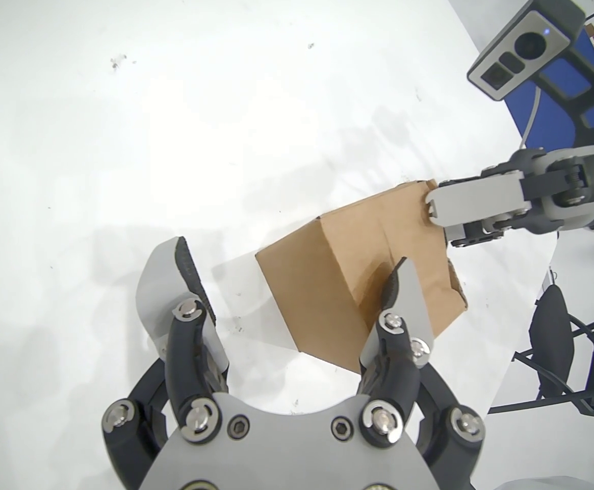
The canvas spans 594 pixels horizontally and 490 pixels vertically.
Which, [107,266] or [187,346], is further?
[107,266]

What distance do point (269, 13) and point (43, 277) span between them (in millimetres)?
275

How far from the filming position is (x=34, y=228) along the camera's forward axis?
0.378ft

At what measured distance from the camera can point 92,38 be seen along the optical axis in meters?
0.145

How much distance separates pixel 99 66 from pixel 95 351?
17.3 cm

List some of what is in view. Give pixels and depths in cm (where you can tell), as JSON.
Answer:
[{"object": "black chair", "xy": [558, 328]}, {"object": "carton", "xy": [323, 282], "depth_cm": 11.7}]

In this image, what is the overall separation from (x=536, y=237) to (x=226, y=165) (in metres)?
0.536

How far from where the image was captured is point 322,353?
0.489ft

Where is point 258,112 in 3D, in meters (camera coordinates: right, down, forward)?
(-0.030, -0.105, 0.195)

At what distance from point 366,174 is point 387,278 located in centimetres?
15.1

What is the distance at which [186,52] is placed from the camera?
17.6 cm

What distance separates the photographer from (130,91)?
0.499 feet

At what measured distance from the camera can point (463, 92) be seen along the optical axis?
15.02 inches

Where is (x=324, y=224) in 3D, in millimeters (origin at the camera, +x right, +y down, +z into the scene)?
(11, -9, 104)

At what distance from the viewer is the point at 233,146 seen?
0.588ft

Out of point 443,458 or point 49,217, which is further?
point 49,217

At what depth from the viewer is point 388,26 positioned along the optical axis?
0.314 meters

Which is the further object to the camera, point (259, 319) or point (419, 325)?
point (259, 319)
